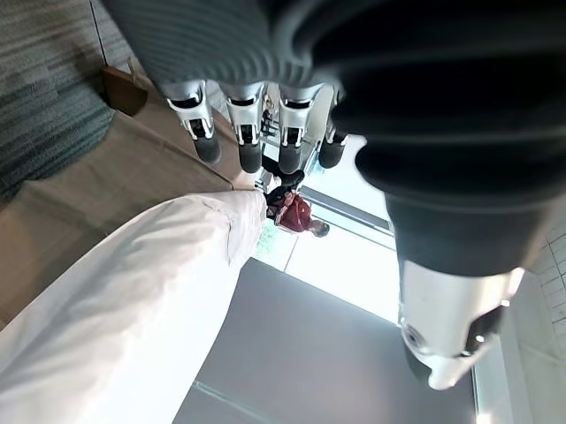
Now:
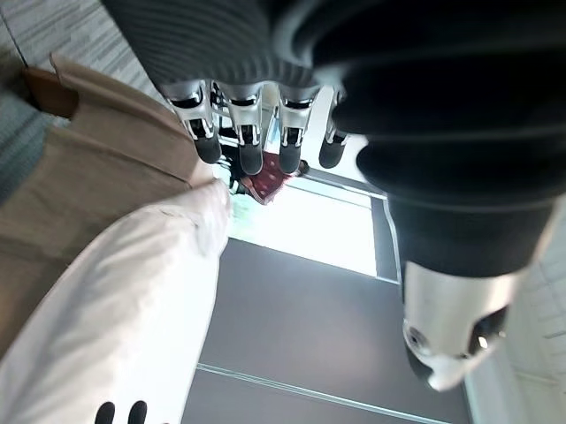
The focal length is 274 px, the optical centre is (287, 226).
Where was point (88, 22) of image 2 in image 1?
hidden
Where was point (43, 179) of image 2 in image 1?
[101, 158]
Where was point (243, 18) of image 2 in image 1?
on the gripper
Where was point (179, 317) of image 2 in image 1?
[197, 312]
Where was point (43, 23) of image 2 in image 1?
hidden
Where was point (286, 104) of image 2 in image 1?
on the gripper
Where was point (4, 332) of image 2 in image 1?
[30, 287]
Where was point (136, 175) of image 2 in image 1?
[184, 168]
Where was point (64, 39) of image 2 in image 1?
hidden
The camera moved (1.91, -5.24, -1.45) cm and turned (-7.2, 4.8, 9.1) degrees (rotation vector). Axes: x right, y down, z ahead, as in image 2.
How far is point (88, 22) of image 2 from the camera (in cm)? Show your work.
In image 1: hidden, so can't triangulate
Depth by eye ≈ 84.4 cm
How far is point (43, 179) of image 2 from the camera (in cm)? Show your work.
In image 1: (101, 158)
Lens distortion: small
With the camera's turn undone = (101, 158) rotated by (7.2, -4.8, -9.1) degrees = (46, 150)
Shift in y = 150 - 179 = -29 px
Pixels from centre = 150 - 226 = -76 px
Depth = (focal length × move down - pixels from centre × move ahead) / shift = (274 × (-5.24) - (-76) × (-1.45)) / (-29) = (-1435.76 - 110.2) / (-29) = -1545.96 / (-29) = 53.3 cm
